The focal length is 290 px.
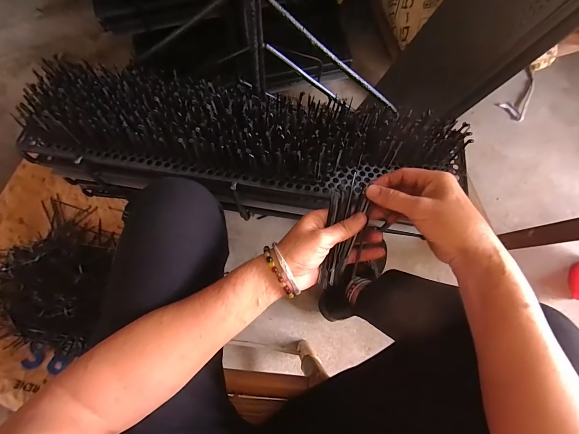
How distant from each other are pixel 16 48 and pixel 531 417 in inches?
54.56

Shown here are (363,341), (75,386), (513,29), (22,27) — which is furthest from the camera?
(22,27)

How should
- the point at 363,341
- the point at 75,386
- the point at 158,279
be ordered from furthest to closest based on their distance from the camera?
the point at 363,341 → the point at 158,279 → the point at 75,386

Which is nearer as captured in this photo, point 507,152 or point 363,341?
point 363,341

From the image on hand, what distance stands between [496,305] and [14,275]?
0.908 m

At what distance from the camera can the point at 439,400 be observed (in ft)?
1.179

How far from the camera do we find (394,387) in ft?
1.304

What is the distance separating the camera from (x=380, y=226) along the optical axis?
434 millimetres

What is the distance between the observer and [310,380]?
0.486 meters

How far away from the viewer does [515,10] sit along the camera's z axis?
413 mm

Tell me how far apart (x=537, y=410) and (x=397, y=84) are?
0.574m

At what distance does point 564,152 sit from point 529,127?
13.1 cm

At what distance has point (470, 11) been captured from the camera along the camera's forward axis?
0.465m

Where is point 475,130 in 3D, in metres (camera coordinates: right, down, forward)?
(0.577, -0.270, 0.916)

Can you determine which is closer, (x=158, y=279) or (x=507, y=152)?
(x=158, y=279)

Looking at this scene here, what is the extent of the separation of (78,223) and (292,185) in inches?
27.48

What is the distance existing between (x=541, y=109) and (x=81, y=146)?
1247 millimetres

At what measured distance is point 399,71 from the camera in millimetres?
602

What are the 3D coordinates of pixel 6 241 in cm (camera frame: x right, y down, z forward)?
(-74.6, 6.4, 75.1)

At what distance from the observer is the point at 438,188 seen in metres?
0.293

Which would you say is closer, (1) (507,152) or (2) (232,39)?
(2) (232,39)

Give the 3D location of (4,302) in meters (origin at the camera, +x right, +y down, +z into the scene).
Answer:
(-0.645, 0.193, 0.648)

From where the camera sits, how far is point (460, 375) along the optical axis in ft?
1.165
